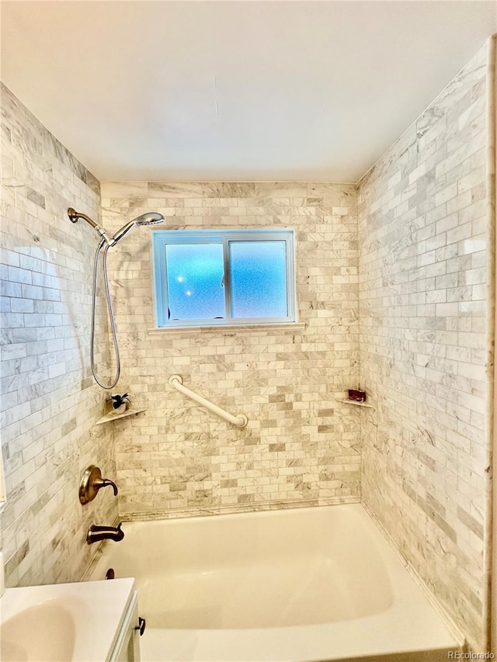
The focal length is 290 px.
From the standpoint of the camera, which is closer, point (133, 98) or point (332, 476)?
point (133, 98)

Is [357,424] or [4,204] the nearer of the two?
[4,204]

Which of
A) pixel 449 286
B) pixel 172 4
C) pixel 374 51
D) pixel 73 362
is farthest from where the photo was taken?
pixel 73 362

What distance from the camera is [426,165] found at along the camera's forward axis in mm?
1259

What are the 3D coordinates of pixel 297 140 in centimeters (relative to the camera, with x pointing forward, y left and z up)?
(143, -24, 94)

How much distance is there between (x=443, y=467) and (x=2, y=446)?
1650 millimetres

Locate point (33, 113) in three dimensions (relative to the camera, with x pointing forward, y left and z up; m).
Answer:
(1.19, 0.88, 0.89)

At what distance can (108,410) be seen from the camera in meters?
1.80

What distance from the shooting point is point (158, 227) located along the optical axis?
6.07 ft

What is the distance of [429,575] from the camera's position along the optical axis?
4.28 feet

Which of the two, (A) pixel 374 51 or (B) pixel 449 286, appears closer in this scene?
(A) pixel 374 51

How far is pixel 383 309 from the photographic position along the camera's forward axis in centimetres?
166

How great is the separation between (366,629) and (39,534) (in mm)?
1347

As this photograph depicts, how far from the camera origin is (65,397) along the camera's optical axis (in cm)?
136

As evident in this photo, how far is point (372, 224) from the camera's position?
175 cm

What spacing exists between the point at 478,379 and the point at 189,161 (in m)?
1.67

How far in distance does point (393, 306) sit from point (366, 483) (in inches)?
46.6

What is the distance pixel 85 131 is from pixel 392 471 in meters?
2.27

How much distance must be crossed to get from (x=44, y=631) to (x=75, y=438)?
2.36 ft

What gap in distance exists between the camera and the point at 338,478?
6.51 ft

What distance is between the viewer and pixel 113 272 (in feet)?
6.04

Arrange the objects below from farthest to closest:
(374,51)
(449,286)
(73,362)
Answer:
(73,362) → (449,286) → (374,51)

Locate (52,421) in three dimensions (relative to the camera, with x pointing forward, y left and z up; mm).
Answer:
(1252, 843, -391)
